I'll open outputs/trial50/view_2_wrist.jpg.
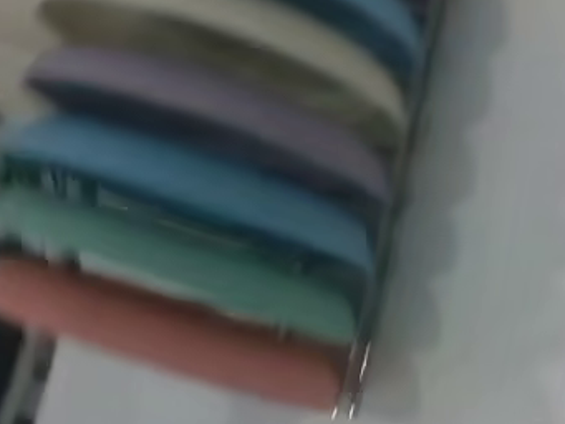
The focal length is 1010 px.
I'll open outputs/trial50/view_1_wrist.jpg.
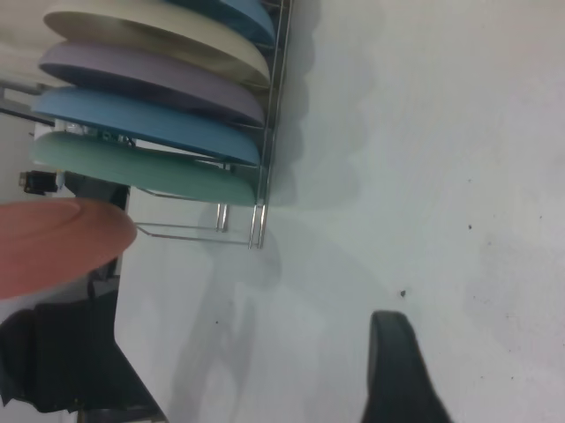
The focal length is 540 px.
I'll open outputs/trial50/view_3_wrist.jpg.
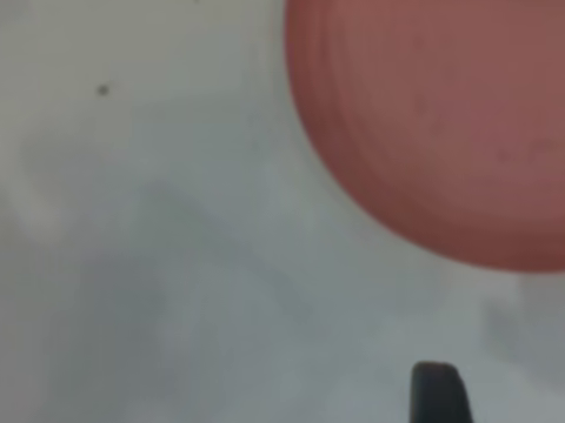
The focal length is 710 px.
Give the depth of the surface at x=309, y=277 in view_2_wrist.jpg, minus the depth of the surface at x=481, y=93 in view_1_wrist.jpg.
0.168 m

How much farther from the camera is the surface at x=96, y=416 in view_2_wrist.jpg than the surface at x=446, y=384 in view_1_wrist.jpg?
0.520 m

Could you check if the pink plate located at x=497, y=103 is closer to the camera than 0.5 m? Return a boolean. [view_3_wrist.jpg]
true

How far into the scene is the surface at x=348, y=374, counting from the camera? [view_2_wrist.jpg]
0.529 m

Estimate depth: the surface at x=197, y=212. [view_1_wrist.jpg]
0.656 m

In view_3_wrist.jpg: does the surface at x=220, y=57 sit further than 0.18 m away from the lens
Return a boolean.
true

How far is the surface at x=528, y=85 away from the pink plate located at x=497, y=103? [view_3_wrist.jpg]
0.014 m

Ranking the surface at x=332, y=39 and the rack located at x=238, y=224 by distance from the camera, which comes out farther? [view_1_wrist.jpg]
the rack located at x=238, y=224

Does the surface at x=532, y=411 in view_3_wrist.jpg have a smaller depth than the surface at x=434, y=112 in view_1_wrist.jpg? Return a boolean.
true

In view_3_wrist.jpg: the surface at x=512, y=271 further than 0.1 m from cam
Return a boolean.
true

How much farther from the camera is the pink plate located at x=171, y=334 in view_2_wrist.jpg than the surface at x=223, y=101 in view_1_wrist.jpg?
0.068 m

